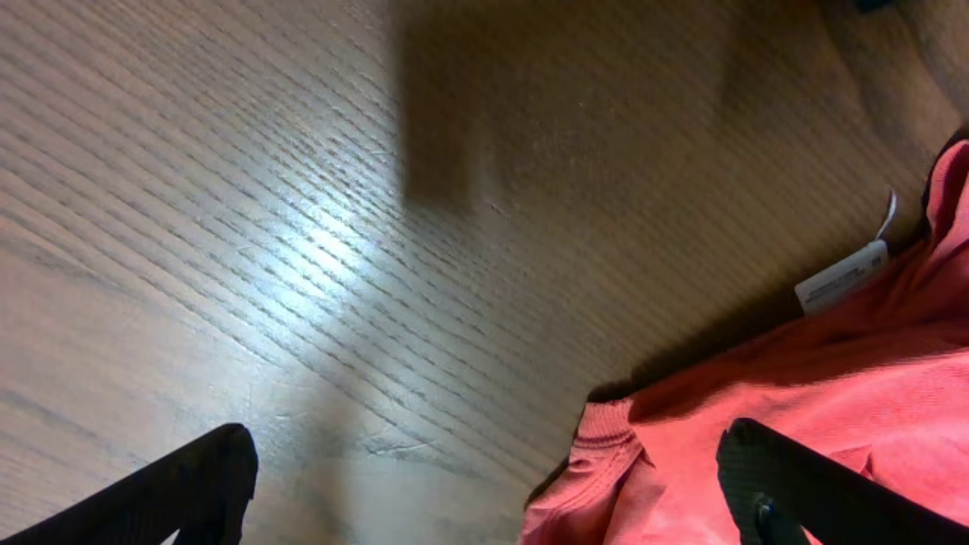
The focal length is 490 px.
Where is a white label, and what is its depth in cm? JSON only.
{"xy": [825, 288], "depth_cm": 17.1}
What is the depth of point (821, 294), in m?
0.17
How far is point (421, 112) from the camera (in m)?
0.14
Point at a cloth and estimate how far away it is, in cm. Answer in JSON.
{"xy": [853, 379], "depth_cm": 16.0}
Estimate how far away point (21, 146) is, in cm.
14.3
